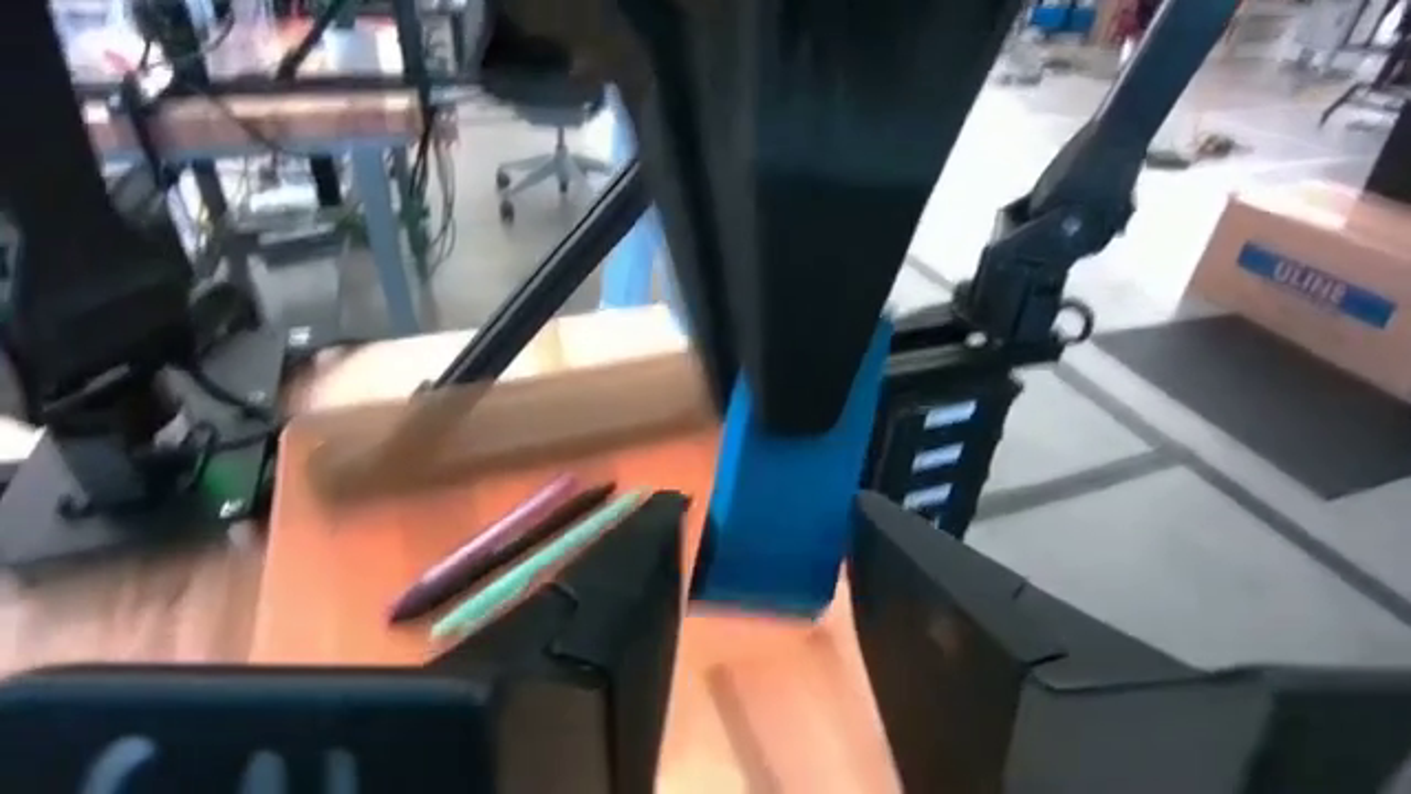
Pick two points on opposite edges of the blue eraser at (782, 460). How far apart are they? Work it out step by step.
True span ≈ 1.9 cm
Endpoints: (721, 447), (859, 477)
Span in pixels = √((859 - 721)² + (477 - 447)²) = 141 px
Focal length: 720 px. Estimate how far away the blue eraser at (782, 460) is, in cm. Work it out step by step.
Depth = focal length · true span / span in pixels = 720 · 1.9 / 141 = 9.7 cm
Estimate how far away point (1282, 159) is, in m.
3.778
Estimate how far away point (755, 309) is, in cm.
8.5
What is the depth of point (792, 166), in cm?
7.4
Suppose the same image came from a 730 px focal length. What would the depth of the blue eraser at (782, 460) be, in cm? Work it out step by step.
Depth = focal length · true span / span in pixels = 730 · 1.9 / 141 = 9.8 cm
